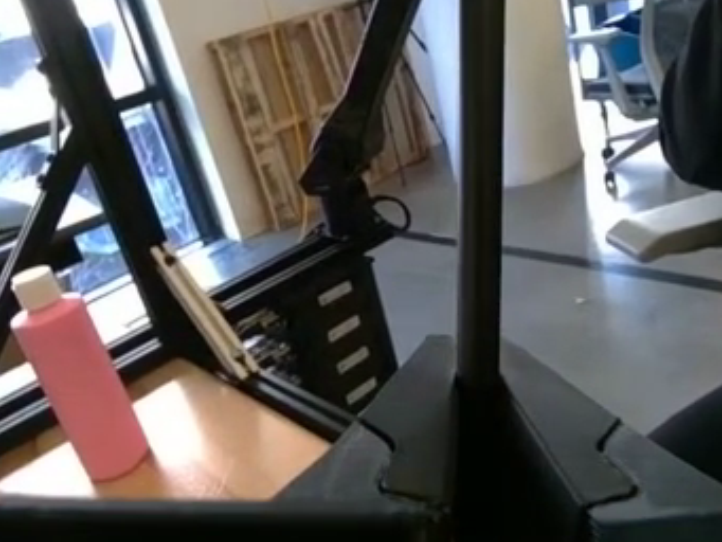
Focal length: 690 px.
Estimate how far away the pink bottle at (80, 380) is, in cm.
51.1
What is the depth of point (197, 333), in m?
0.654
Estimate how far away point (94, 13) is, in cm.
331.8
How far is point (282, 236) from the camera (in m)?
3.687
